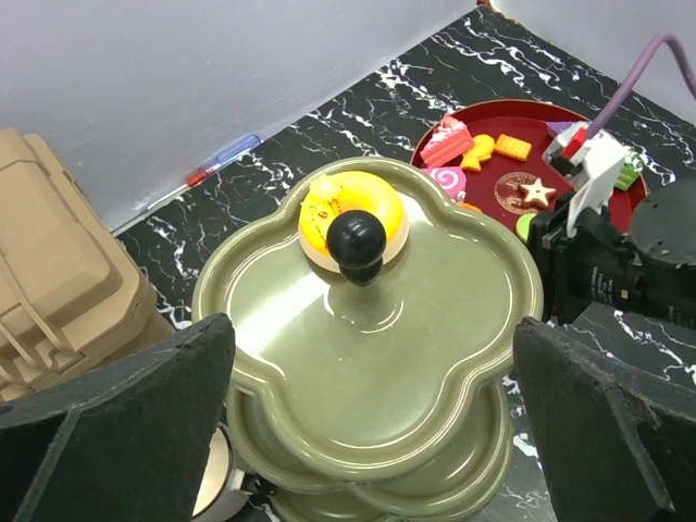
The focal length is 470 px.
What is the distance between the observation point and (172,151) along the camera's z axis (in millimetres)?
640

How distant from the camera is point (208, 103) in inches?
24.75

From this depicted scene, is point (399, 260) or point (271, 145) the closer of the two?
point (399, 260)

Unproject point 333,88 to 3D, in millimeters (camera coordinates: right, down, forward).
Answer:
(-21, -265, 728)

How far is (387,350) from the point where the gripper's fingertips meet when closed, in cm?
12.4

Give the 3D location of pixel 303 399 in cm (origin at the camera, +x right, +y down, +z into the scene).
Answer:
(-2.3, 7.5, 25.7)

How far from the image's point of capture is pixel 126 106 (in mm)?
565

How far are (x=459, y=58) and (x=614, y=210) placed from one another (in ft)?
1.166

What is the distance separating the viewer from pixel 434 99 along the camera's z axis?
712mm

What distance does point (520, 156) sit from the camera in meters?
0.627

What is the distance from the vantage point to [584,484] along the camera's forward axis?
0.313ft

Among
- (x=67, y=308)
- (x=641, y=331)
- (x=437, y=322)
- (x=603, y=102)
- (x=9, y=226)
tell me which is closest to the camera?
(x=437, y=322)

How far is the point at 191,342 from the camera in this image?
12.1 centimetres

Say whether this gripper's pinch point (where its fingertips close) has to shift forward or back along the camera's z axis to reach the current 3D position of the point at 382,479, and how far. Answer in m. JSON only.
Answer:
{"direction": "forward", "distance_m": 0.078}

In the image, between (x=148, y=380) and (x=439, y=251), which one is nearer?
(x=148, y=380)

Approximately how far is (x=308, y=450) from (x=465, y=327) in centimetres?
11.0

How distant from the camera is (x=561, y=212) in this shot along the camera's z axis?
1.176 ft

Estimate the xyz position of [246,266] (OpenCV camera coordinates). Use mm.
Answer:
(-63, 4, 299)

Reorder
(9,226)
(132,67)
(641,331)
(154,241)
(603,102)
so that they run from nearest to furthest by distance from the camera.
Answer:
(9,226) < (641,331) < (132,67) < (154,241) < (603,102)

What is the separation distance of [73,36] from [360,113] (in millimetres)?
367

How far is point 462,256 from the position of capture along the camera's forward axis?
29.0 cm

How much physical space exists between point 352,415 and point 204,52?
504 millimetres

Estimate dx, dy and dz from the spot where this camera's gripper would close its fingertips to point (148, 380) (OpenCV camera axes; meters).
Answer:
(-0.048, 0.005, -0.052)

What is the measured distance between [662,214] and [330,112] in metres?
0.533

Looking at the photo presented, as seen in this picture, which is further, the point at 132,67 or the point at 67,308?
the point at 132,67

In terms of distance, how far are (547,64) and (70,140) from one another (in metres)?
0.683

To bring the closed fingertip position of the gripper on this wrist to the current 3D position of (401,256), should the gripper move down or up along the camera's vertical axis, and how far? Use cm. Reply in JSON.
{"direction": "up", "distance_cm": 2.2}
